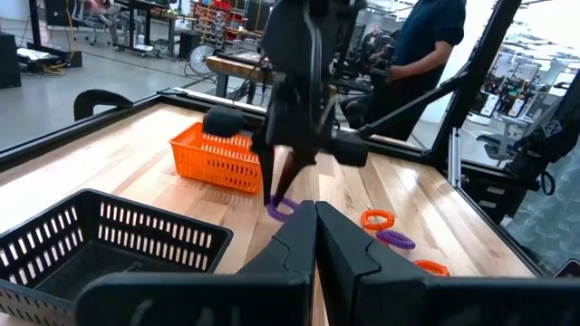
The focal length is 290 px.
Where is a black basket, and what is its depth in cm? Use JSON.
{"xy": [100, 234], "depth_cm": 29.3}
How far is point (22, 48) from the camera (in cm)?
346.0
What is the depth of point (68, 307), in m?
0.180
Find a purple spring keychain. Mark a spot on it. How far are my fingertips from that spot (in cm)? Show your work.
Where the fingertips would meet: pixel (319, 217), depth ≈ 11.0 cm
Purple spring keychain: pixel (390, 235), depth ≈ 40.3 cm
Ahead = object depth - fingertip depth = 40.3 - 11.0 = 29.3 cm
Right of the fingertips ≈ 12.5 cm
Down from the fingertips ≈ 7.7 cm
Straight-line distance = √(ahead² + right² + down²) = √(29.3² + 12.5² + 7.7²) = 32.8 cm
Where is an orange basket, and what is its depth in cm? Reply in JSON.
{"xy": [216, 161], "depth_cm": 42.4}
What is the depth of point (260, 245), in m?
0.349
